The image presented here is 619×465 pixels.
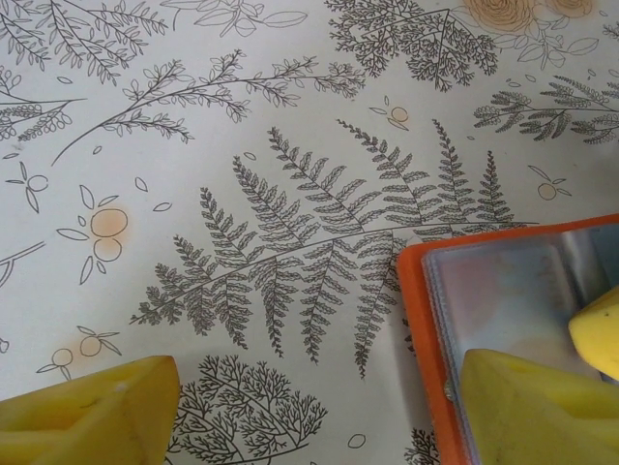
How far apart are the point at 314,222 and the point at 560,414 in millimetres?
101

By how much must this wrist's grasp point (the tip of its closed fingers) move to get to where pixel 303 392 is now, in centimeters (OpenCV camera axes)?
(-0.5, 2.1, 3.8)

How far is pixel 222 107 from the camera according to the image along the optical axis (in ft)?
0.509

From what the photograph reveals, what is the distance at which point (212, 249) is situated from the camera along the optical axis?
0.140 meters

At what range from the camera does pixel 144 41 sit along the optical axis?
0.158 m

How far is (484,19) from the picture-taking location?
0.186 m

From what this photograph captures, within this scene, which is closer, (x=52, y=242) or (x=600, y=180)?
(x=52, y=242)

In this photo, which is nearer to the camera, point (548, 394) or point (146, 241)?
point (548, 394)

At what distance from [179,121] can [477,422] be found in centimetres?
14.3

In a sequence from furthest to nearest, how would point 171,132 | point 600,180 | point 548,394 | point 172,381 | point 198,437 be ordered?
point 600,180
point 171,132
point 198,437
point 172,381
point 548,394

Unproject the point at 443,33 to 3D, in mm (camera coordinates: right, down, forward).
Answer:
(63, -96, 180)

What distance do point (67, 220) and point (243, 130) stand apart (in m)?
0.074

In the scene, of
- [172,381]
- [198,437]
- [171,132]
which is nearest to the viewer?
[172,381]

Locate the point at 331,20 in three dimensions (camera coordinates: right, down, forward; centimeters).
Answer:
(0.9, -9.8, 17.4)

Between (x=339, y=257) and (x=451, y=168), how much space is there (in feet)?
0.209

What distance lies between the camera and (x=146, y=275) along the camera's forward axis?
13.5 cm

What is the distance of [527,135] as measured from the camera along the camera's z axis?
0.172 metres

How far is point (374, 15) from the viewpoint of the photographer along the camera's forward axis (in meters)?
0.178

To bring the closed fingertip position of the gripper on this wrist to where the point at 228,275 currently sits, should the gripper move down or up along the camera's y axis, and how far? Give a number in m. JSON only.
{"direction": "up", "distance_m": 0.019}

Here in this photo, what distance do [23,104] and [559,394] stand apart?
19.3 centimetres

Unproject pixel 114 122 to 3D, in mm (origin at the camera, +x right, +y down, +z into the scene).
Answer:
(-78, -44, 148)

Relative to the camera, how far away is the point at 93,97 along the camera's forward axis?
14.9cm

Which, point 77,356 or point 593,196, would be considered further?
point 593,196

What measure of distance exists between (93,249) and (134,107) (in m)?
0.059

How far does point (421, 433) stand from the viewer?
133mm

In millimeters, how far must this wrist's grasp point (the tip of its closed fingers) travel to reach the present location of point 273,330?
45

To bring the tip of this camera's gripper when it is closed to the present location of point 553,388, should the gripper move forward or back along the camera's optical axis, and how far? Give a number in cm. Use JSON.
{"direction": "back", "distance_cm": 2.3}
